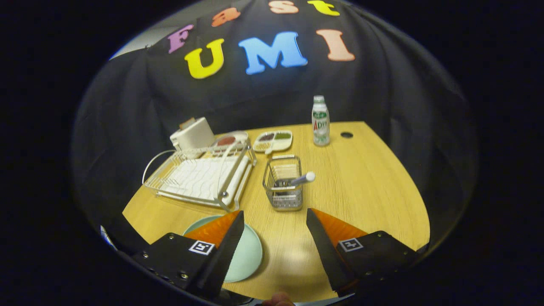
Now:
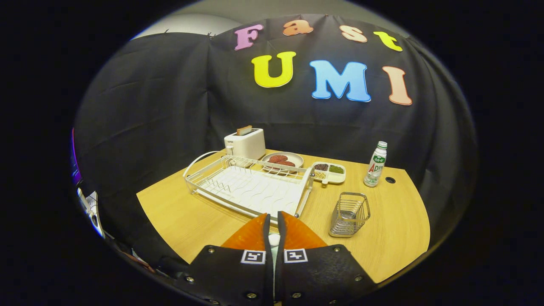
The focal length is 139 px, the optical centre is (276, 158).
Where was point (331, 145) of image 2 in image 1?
[278, 115]
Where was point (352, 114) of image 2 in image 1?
[291, 80]
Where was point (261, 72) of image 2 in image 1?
[194, 65]
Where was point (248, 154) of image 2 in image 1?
[195, 144]
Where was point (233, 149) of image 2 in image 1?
[179, 145]
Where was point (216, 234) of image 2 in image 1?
[179, 226]
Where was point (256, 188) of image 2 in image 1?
[204, 176]
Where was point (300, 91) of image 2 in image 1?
[234, 72]
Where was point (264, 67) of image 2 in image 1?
[196, 60]
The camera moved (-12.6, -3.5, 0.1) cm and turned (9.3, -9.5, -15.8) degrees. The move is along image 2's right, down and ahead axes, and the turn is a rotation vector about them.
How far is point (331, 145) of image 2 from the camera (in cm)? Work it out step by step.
Match in image 1: (278, 115)
Lens distortion: too large to triangulate
Depth ≈ 77.5 cm
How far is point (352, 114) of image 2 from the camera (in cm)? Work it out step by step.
Match in image 1: (291, 80)
Lens distortion: too large to triangulate
Depth ≈ 65.7 cm
